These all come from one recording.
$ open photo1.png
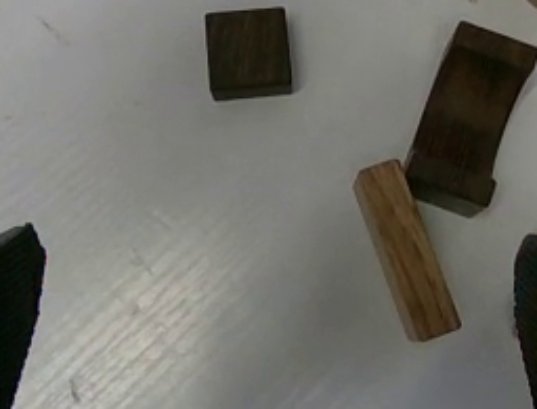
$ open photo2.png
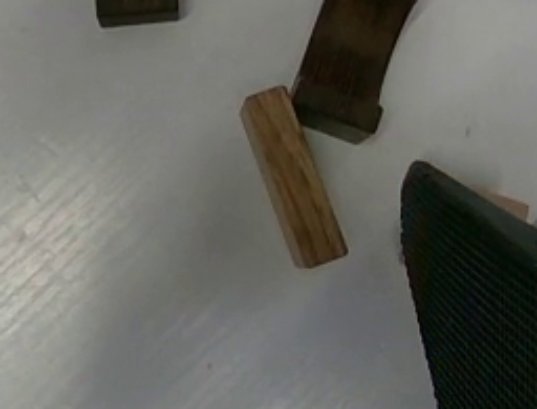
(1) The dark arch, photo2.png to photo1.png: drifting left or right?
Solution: right
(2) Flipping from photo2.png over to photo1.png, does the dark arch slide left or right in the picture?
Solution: right
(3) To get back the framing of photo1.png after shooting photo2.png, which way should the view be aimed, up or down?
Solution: up
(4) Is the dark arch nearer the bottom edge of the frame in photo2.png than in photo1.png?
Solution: no
